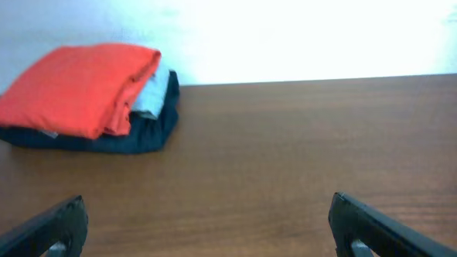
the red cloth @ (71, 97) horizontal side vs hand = Left
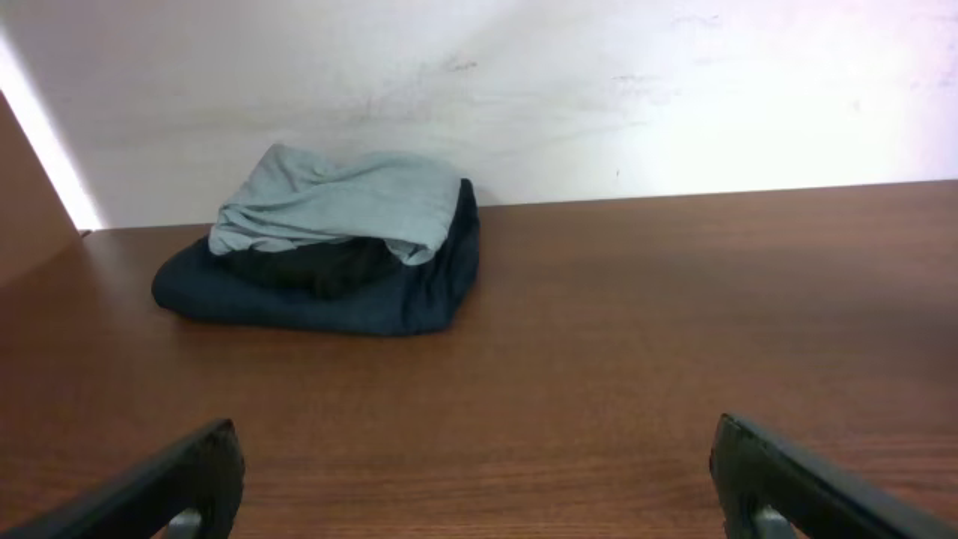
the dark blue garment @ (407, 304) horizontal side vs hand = Left
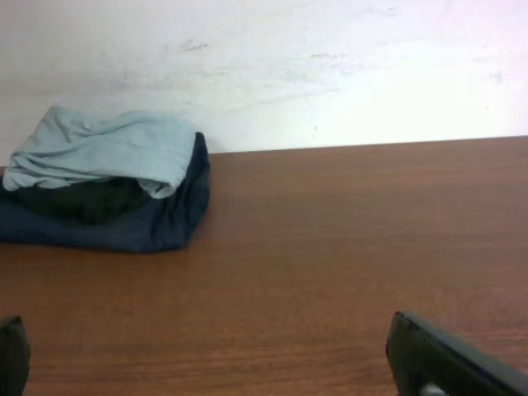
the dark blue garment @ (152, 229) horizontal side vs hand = Left
